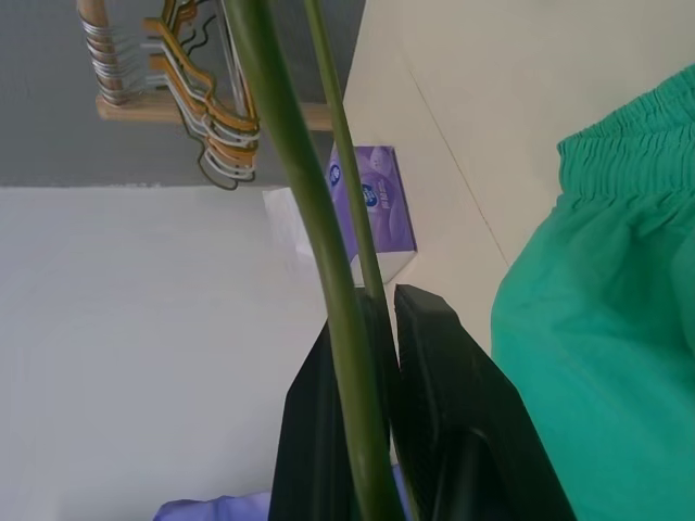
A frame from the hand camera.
- point [586, 282] depth: 0.177 metres.
- point [526, 213] compared to point [591, 248], nearer: Point [591, 248].
- range offset point [470, 234] behind point [348, 295]: 0.252 metres.
